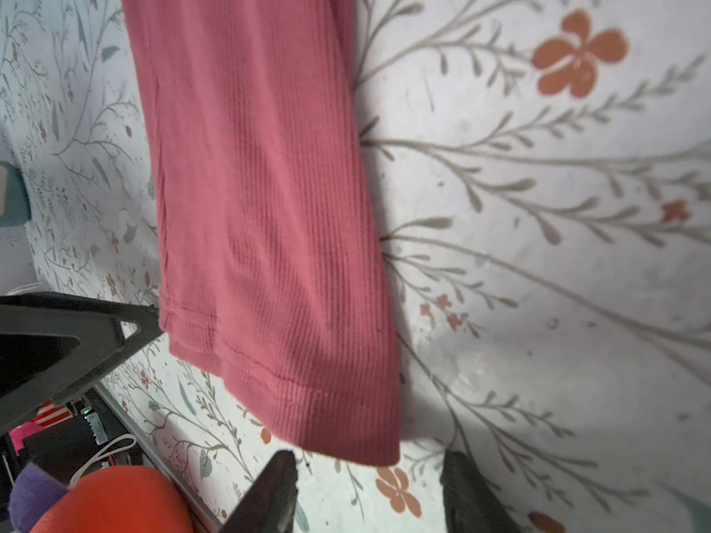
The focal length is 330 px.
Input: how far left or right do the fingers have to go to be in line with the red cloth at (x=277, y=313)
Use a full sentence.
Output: Lining my fingers up with the red cloth at (x=277, y=313) takes a sideways move of 3.1 cm to the left.
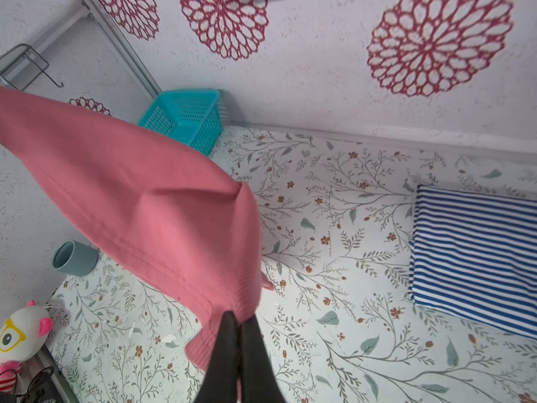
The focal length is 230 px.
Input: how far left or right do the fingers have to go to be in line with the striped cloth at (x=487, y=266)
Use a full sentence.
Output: Lining my fingers up with the striped cloth at (x=487, y=266) takes a sideways move of 35.0 cm to the right.
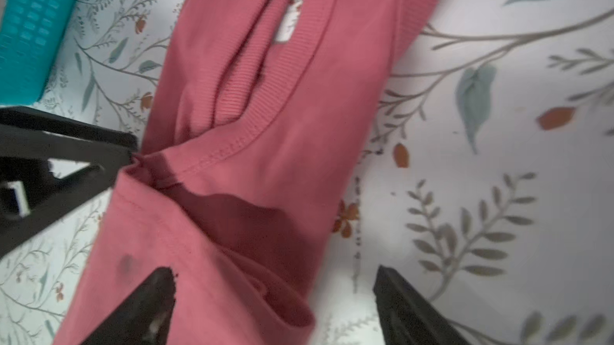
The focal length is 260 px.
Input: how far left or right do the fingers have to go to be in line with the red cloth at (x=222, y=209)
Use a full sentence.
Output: Lining my fingers up with the red cloth at (x=222, y=209) takes a sideways move of 2.7 cm to the left.
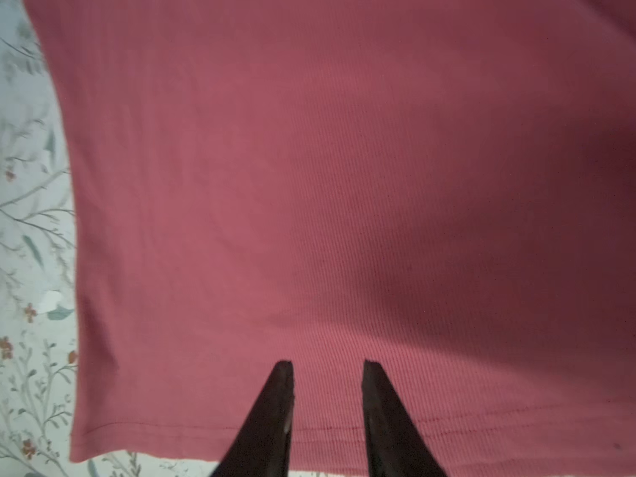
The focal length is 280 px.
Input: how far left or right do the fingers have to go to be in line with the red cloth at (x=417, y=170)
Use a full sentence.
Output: Lining my fingers up with the red cloth at (x=417, y=170) takes a sideways move of 4.2 cm to the right.
